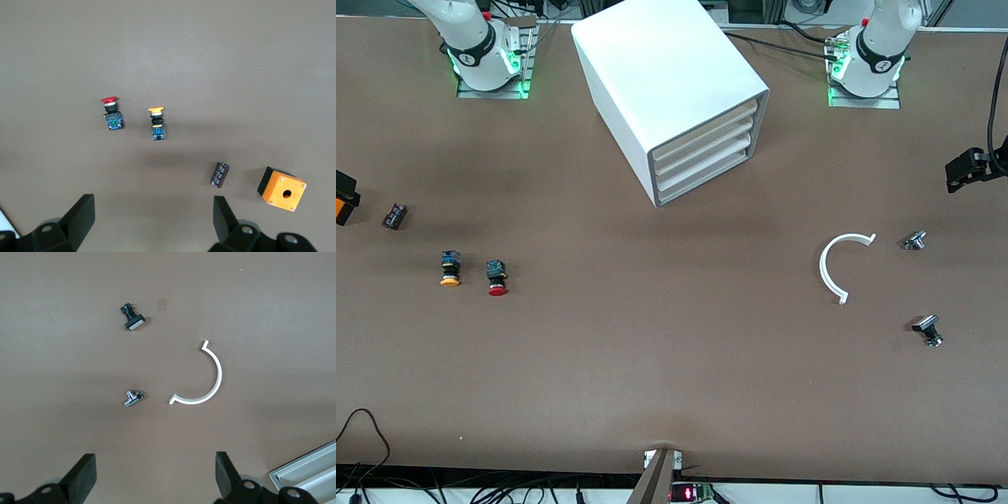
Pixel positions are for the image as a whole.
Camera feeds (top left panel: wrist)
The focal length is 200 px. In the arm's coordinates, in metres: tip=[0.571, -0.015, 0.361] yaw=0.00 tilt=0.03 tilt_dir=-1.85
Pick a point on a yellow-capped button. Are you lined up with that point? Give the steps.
Yellow-capped button: at (157, 123)
Spot straight below the gripper: (164, 131)
Gap right in the picture ~ -0.017 m
Gap up in the picture ~ 0.020 m
Picture right, in the arm's axes = (cos(yaw), sin(yaw)) = (cos(0.00), sin(0.00)) = (1.000, 0.000)
Picture up, in the arm's axes = (-sin(yaw), cos(yaw)) = (0.000, 1.000)
Move = gap right * picture right + gap up * picture up = -0.017 * (1.000, 0.000) + 0.020 * (0.000, 1.000) = (-0.017, 0.020) m
Goal = tip + move = (0.571, -0.015) + (-0.017, 0.020) = (0.554, 0.005) m
Length of the move = sqrt((-0.017)**2 + 0.020**2) = 0.026 m
Lined up (within 0.02 m)? 0.026 >= 0.02, so no
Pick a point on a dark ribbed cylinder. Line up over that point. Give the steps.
Dark ribbed cylinder: at (220, 174)
Spot straight below the gripper: (164, 131)
Gap right in the picture ~ 0.142 m
Gap up in the picture ~ -0.112 m
Picture right, in the arm's axes = (cos(yaw), sin(yaw)) = (cos(0.00), sin(0.00)) = (1.000, 0.000)
Picture up, in the arm's axes = (-sin(yaw), cos(yaw)) = (0.000, 1.000)
Move = gap right * picture right + gap up * picture up = 0.142 * (1.000, 0.000) + (-0.112) * (0.000, 1.000) = (0.142, -0.112) m
Goal = tip + move = (0.571, -0.015) + (0.142, -0.112) = (0.713, -0.127) m
Length of the move = sqrt(0.142**2 + (-0.112)**2) = 0.181 m
Lined up before the move (within 0.02 m)? 0.181 >= 0.02, so no
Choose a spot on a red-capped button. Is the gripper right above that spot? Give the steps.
Red-capped button: at (110, 113)
Spot straight below the gripper: (164, 131)
Gap right in the picture ~ -0.130 m
Gap up in the picture ~ 0.047 m
Picture right, in the arm's axes = (cos(yaw), sin(yaw)) = (cos(0.00), sin(0.00)) = (1.000, 0.000)
Picture up, in the arm's axes = (-sin(yaw), cos(yaw)) = (0.000, 1.000)
Move = gap right * picture right + gap up * picture up = -0.130 * (1.000, 0.000) + 0.047 * (0.000, 1.000) = (-0.130, 0.047) m
Goal = tip + move = (0.571, -0.015) + (-0.130, 0.047) = (0.441, 0.032) m
Length of the move = sqrt((-0.130)**2 + 0.047**2) = 0.138 m
Lined up (within 0.02 m)? 0.138 >= 0.02, so no
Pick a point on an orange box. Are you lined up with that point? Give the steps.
Orange box: at (281, 189)
Spot straight below the gripper: (164, 131)
Gap right in the picture ~ 0.282 m
Gap up in the picture ~ -0.139 m
Picture right, in the arm's axes = (cos(yaw), sin(yaw)) = (cos(0.00), sin(0.00)) = (1.000, 0.000)
Picture up, in the arm's axes = (-sin(yaw), cos(yaw)) = (0.000, 1.000)
Move = gap right * picture right + gap up * picture up = 0.282 * (1.000, 0.000) + (-0.139) * (0.000, 1.000) = (0.282, -0.139) m
Goal = tip + move = (0.571, -0.015) + (0.282, -0.139) = (0.853, -0.154) m
Length of the move = sqrt(0.282**2 + (-0.139)**2) = 0.314 m
Lined up (within 0.02 m)? 0.314 >= 0.02, so no
